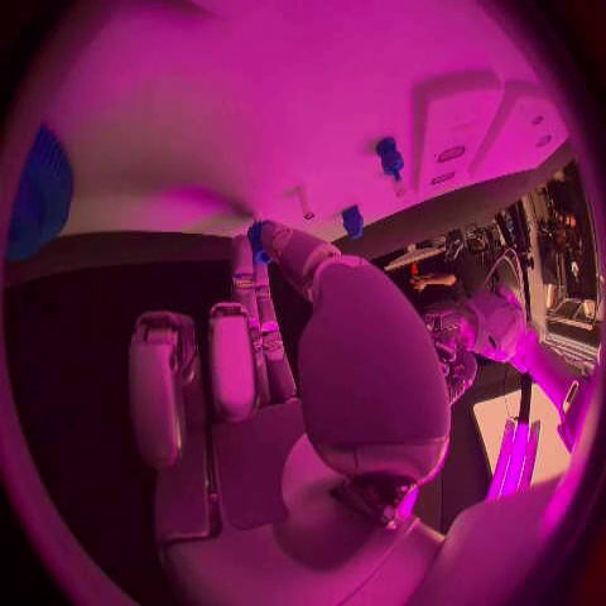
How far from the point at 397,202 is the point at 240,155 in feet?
0.583

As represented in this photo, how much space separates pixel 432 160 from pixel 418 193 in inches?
2.79

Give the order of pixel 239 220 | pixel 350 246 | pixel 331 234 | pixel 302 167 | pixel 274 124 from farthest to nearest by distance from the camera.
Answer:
1. pixel 350 246
2. pixel 331 234
3. pixel 239 220
4. pixel 302 167
5. pixel 274 124

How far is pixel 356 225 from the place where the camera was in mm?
160

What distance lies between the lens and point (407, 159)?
0.311ft

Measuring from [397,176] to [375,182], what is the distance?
0.147 ft

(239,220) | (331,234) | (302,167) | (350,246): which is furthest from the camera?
(350,246)

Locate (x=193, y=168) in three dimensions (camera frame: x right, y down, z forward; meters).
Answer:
(-0.053, -0.055, 0.066)

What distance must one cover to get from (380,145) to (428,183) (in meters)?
0.078

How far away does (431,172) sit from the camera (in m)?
0.099

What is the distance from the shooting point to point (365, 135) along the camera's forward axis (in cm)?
7.5

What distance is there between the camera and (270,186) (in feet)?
0.336

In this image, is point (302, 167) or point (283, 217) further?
point (283, 217)

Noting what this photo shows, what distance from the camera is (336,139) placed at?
76 mm

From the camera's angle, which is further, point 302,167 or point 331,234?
point 331,234

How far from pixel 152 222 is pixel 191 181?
0.045 m

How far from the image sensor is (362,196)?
14.3cm

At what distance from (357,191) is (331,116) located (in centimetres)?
8.1

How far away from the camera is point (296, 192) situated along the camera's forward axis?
11.7cm

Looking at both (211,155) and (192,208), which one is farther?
(192,208)

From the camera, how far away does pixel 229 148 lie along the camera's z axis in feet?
0.212

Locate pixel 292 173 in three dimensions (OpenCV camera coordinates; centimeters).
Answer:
(-0.4, -6.6, 9.6)

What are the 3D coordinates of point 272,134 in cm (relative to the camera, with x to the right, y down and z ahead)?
(-1.2, -6.4, 6.5)
